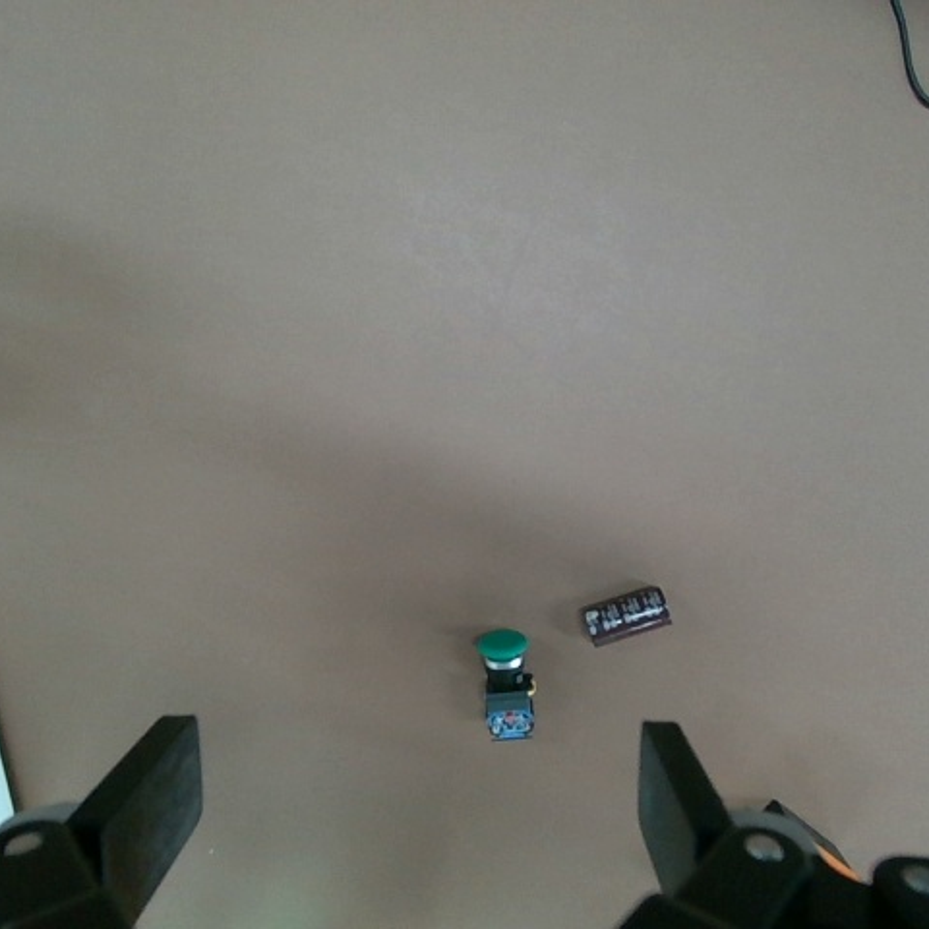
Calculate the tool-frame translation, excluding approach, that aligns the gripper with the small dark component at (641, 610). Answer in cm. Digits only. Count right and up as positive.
13.7, -9.2
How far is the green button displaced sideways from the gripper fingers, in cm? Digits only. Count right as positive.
3.5
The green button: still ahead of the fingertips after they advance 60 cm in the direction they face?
nope
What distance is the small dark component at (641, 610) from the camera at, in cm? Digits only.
55.8
